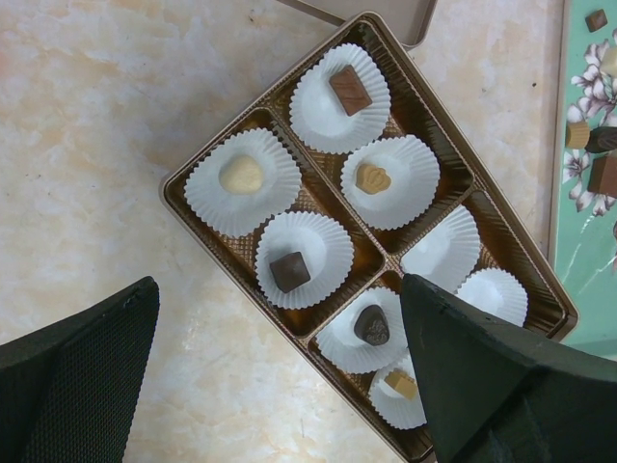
**In the camera image, which side of the brown square at (x=614, y=171) is the gripper on: left or right?**
left

**From the camera's perspective, does the gold-brown chocolate box at (x=421, y=120) sit right or left of the hand?**
right

**Moving the gripper 29cm ahead, are its fingertips carried past the brown square at (x=614, y=171)? (Y/N)**
Y

